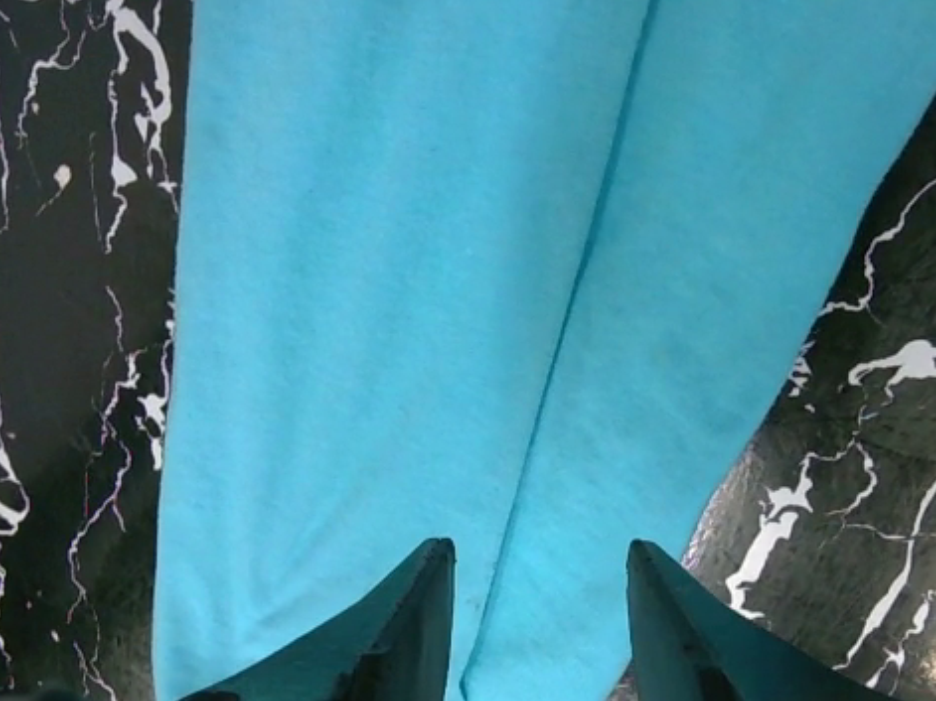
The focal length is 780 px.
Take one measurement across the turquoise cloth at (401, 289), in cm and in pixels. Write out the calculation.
Actual size ≈ 16.3 cm
Endpoints: (185, 175), (730, 463)
Apparent size = √((730 - 185)² + (463 - 175)²) = 616 px
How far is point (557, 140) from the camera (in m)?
0.176
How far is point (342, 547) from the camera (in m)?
0.235
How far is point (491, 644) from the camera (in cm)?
23.5
